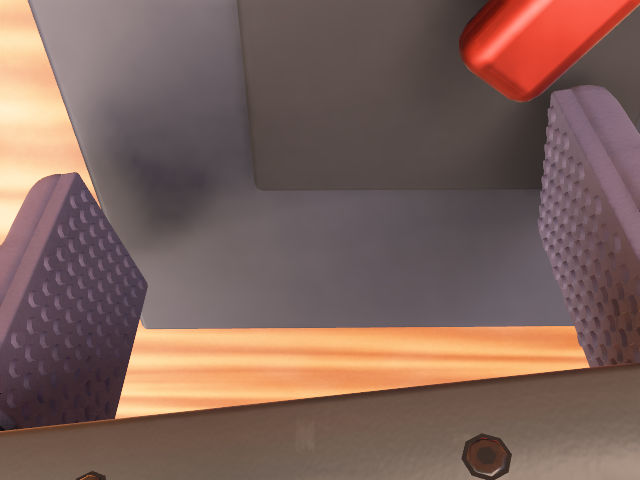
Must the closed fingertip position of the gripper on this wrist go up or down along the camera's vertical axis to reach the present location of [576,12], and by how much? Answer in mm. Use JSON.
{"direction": "up", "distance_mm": 23}

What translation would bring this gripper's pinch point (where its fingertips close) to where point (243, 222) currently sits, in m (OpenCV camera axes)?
(-0.019, 0.004, 0.018)

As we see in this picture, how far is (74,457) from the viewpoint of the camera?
69 mm

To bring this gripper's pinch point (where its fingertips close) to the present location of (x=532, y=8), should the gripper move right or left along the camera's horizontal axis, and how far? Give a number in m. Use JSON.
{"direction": "right", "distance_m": 0.029}

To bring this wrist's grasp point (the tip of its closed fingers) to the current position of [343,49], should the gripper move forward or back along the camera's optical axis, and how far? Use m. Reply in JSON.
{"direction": "back", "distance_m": 0.019}

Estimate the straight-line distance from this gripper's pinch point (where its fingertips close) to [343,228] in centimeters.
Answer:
2.2

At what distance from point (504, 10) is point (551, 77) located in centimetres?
1.3

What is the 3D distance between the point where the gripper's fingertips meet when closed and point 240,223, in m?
0.027

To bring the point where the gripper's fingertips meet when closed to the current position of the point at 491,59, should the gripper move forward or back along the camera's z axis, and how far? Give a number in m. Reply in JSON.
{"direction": "back", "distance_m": 0.044}

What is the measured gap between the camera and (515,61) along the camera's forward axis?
8.7cm

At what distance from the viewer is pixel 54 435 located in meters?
0.072

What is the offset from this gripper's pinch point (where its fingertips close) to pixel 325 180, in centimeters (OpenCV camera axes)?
(0.1, -0.5, 0.3)

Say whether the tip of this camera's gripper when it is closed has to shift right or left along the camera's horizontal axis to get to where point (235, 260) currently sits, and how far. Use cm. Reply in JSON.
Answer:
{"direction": "left", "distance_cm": 2.3}

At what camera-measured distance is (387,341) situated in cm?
27.1

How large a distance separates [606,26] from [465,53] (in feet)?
0.064

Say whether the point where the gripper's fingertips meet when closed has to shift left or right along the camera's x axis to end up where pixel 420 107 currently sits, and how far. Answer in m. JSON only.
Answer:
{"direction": "right", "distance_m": 0.020}

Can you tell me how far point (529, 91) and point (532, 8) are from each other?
0.013m

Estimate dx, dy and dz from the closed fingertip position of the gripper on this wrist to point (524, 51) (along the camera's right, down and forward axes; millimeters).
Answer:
(30, -19, -45)

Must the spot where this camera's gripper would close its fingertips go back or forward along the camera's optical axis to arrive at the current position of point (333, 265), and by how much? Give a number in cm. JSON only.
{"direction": "forward", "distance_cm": 3.0}

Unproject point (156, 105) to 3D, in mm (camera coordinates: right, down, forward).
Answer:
(-34, -28, 125)
